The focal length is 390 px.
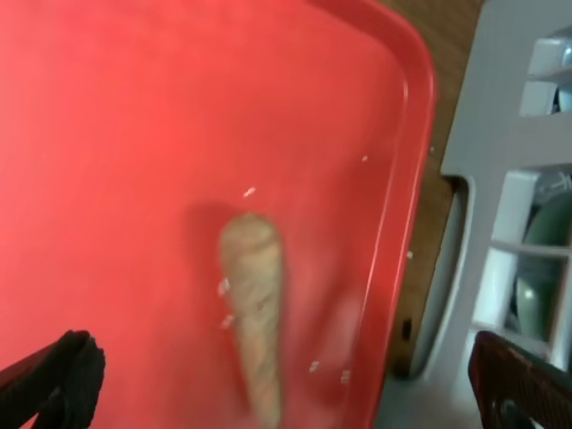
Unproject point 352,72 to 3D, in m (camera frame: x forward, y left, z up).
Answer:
(0.258, -0.044, 0.095)

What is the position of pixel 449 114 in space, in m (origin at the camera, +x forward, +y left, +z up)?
(0.297, -0.127, 0.077)

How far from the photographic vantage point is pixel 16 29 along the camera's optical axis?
0.586 ft

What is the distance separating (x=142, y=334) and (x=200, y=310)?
0.106ft

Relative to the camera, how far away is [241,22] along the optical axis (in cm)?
22.5

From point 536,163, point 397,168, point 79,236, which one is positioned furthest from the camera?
point 397,168

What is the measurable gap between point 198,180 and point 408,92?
6.41 inches

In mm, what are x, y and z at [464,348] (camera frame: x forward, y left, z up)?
(234, -108, -82)

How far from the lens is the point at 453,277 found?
27.0cm

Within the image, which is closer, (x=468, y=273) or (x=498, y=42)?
(x=468, y=273)

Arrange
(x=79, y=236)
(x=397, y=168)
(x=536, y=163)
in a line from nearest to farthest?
(x=79, y=236) → (x=536, y=163) → (x=397, y=168)

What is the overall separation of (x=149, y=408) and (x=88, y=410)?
12.9 cm

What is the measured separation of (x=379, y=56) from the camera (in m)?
0.267

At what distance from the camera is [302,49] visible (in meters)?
0.242

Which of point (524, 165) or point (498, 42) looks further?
point (498, 42)

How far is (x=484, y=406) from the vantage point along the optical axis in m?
0.089

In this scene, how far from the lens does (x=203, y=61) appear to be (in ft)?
0.708

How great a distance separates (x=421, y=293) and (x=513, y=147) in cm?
11.8

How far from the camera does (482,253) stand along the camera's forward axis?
24.4 cm

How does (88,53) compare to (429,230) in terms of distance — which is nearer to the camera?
(88,53)

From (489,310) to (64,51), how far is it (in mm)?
272

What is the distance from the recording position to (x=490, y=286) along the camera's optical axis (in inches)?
9.25

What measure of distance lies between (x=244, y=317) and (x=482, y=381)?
134 mm
